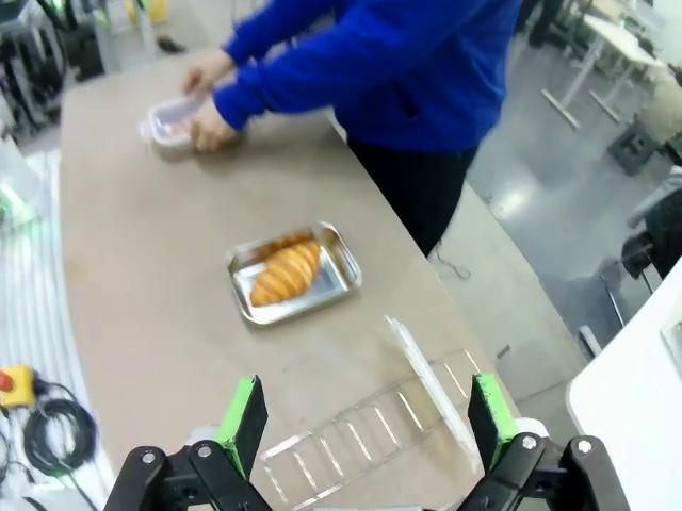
Using depth, how far is the croissant at (285, 273) from the surface at (616, 32) in metres?
Answer: Roughly 3.47 metres.
Tell me which of the croissant at (285, 273) and the surface at (483, 147) is more distant from the lens.
Answer: The surface at (483, 147).
How far is the surface at (380, 258) away from the surface at (654, 437) in metres?
Answer: Roughly 0.72 metres.
Is the surface at (558, 150) nearer to the point the photo was taken from than the surface at (380, 258)? Write 1 for yes and 0 for no.
Answer: 0
Depth of the surface at (654, 437) from the viewer in metres?
Answer: Roughly 0.57 metres.
Which one's further back, the surface at (555, 269) or the surface at (616, 32)?
Answer: The surface at (616, 32).
